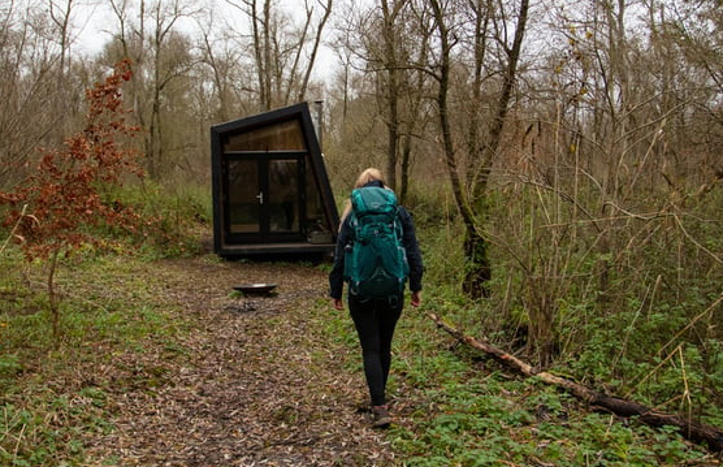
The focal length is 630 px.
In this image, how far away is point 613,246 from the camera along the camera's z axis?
19.1ft

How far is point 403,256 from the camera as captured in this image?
184 inches

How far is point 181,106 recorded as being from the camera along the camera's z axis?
101 ft

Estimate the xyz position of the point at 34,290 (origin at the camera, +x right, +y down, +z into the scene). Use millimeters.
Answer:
(-4207, 730, 8221)

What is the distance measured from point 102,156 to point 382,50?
6854mm

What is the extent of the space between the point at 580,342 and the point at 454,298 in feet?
11.0

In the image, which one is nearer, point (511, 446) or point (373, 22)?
point (511, 446)

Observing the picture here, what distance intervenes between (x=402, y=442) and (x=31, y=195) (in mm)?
4688

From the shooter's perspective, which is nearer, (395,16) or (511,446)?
(511,446)

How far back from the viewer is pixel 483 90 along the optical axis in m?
10.7

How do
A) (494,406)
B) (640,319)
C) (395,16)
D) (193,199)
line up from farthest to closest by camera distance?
1. (193,199)
2. (395,16)
3. (640,319)
4. (494,406)

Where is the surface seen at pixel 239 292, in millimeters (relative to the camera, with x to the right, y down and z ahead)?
(-1985, 948, 10414)

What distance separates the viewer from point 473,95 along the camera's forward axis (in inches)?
399

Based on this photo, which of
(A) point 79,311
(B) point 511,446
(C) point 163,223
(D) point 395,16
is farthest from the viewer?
(C) point 163,223

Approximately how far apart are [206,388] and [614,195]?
13.5 feet

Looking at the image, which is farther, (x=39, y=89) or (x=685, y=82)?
(x=685, y=82)

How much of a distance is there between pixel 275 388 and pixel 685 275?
385cm

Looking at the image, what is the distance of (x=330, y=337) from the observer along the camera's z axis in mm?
7628

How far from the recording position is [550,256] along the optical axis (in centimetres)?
598

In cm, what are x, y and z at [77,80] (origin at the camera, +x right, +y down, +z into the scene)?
(-348, -188, 768)

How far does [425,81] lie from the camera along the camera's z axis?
14629 millimetres

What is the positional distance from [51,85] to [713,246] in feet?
21.6

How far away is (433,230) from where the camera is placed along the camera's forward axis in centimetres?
1647
